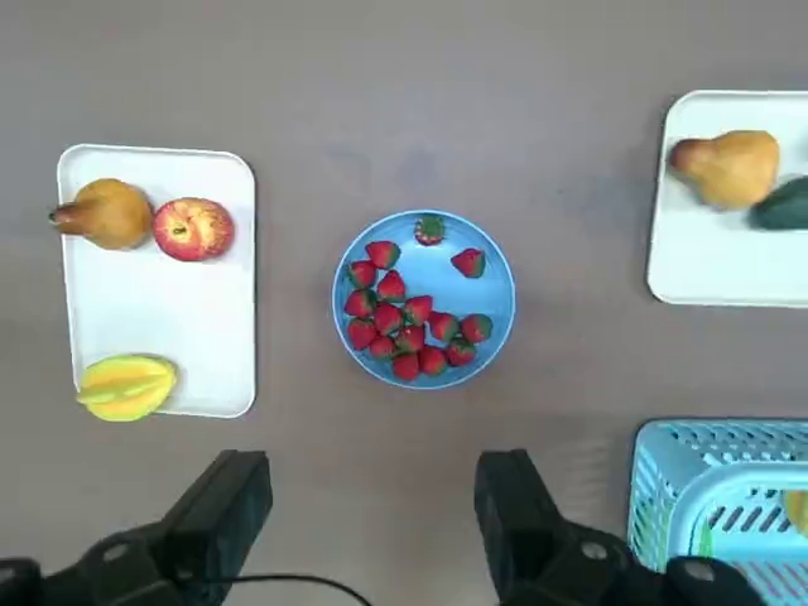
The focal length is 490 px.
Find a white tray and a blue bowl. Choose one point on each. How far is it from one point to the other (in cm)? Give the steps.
White tray: pixel (135, 302), depth: about 56.9 cm
Blue bowl: pixel (427, 272), depth: about 54.3 cm
Gap across the image: about 34.2 cm
Depth gap = 56.9 - 54.3 = 2.6 cm
Straight-line distance = sqrt(gap across the image^2 + depth gap^2) = sqrt(34.2^2 + 2.6^2) = 34.3 cm
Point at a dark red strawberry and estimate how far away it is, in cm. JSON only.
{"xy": [419, 306], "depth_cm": 52.6}
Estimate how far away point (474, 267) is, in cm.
52.1
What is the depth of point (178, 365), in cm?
58.3
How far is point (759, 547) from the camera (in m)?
0.595
